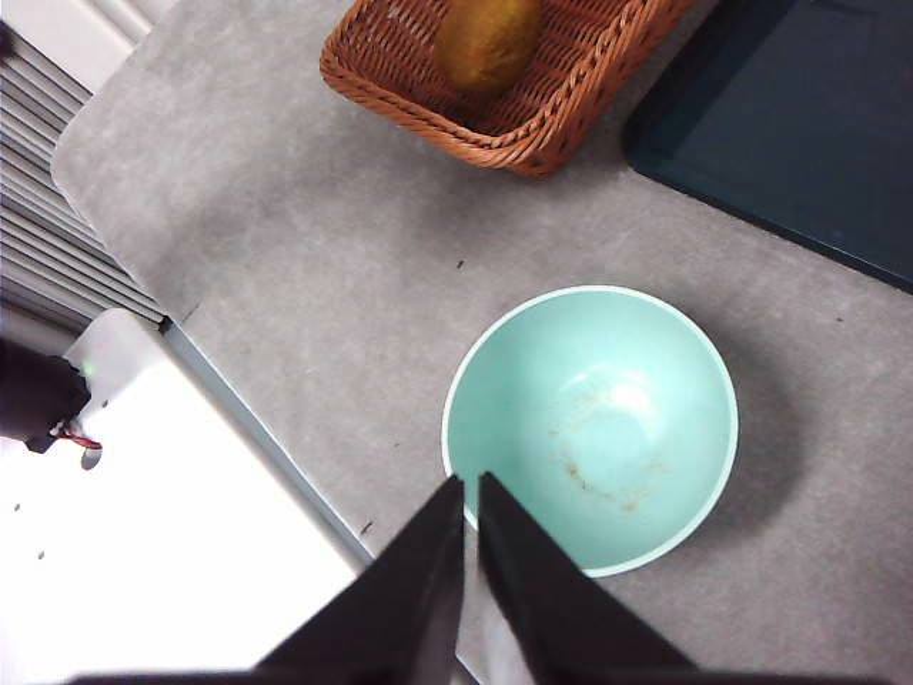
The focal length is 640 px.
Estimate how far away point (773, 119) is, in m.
0.330
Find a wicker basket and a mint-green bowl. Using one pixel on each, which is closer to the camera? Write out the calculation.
Wicker basket: at (375, 60), depth ≈ 42.5 cm
Mint-green bowl: at (594, 398), depth ≈ 31.2 cm
Comparison: 31.2 < 42.5
Closer: mint-green bowl
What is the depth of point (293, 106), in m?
0.501
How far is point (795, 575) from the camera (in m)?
0.256
